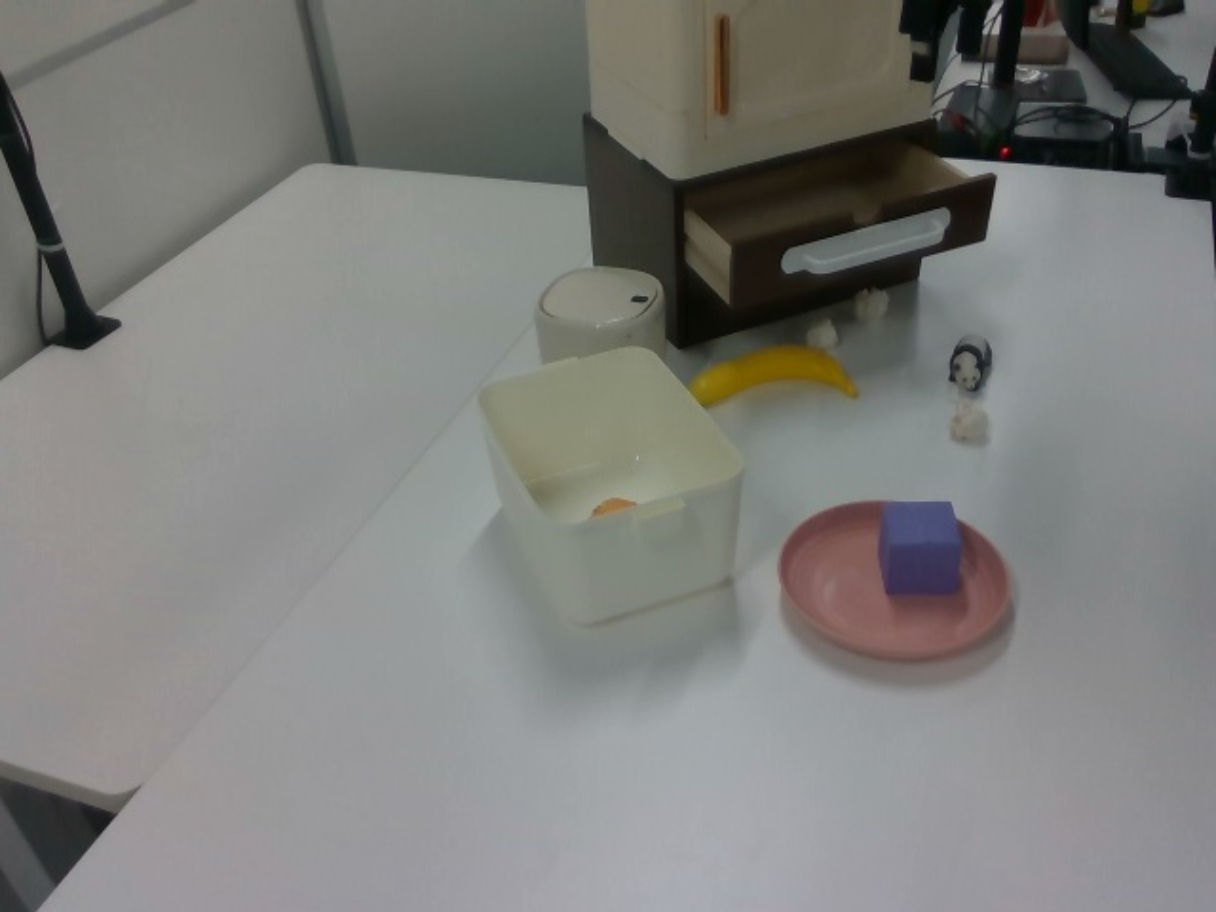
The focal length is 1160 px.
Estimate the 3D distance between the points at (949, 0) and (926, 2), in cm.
3.5
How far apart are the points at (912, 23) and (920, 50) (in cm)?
3.1
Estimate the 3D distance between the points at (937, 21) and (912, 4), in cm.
3.1
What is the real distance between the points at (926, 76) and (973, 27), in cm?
9.7
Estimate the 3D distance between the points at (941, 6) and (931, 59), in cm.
4.3
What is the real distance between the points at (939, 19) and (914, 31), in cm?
2.7
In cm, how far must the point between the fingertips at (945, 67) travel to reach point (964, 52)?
4.4
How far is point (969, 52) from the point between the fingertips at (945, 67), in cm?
4.4
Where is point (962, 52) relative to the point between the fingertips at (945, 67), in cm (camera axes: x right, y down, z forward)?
2.4, -2.4, 2.8
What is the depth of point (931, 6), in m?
0.96
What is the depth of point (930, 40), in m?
1.00
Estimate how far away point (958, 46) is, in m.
1.08
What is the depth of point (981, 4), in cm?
104.6
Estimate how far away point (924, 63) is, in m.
1.01
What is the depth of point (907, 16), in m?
0.98
